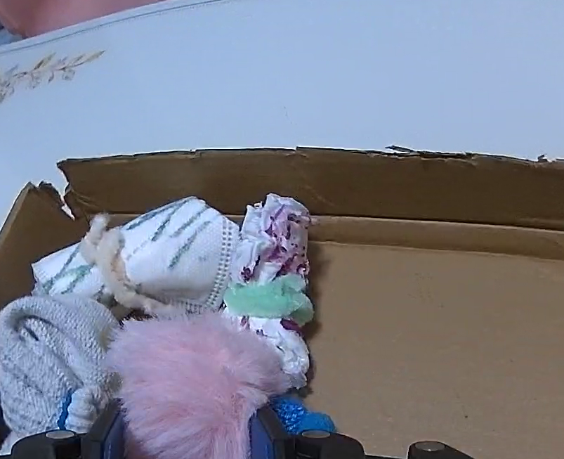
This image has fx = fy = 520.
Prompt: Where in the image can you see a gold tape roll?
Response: I don't see a gold tape roll.

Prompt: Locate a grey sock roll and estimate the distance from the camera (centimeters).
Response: (43,356), 14.2 centimeters

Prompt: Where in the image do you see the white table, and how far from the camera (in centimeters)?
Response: (331,68), 27.3 centimeters

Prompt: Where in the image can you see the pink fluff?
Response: (191,389)

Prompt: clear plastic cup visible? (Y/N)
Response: N

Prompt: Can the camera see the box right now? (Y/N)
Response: Y

